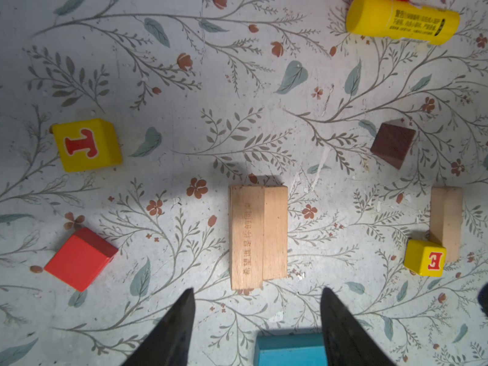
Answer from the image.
Input: If the robot grabbed the yellow printed tube when it meant to grab the red cube at 77,264, did it err to the left or right?
Output: Right
Input: Pulling a string tight with the yellow printed tube as the anchor and the red cube at 77,264 as the far end, which way does it stretch in the image, right or left?
Output: Left
Input: Sweeping a ruler's edge top-to-bottom across the picture, which object does it meet first, the yellow printed tube or the red cube at 77,264?
Output: The yellow printed tube
Input: Working up from the photo's lower edge, would the yellow printed tube be met sooner than the red cube at 77,264?
Output: No
